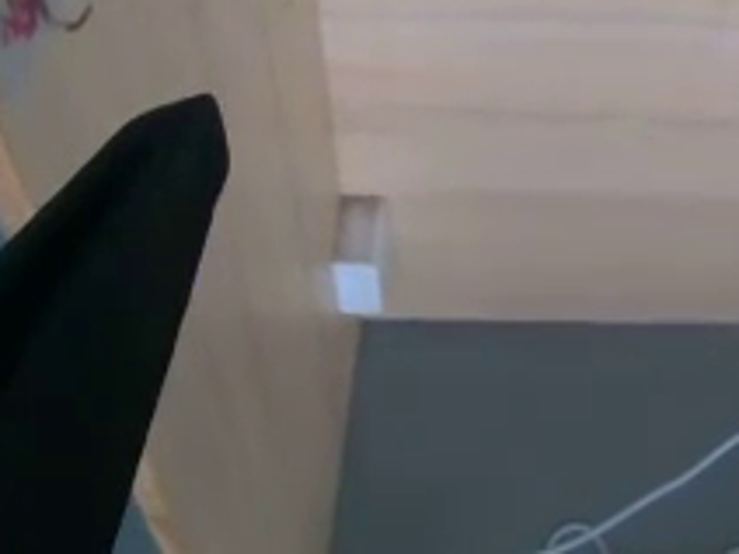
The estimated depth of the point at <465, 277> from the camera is one thousand one hundred seventy-eight millimetres.
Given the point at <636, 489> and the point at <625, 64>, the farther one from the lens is the point at <636, 489>.
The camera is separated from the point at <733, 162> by one thousand thirteen millimetres.
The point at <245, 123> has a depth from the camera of seven hundred thirteen millimetres.
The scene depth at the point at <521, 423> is one thousand one hundred sixty millimetres.
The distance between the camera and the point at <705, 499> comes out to one thousand one hundred two millimetres.
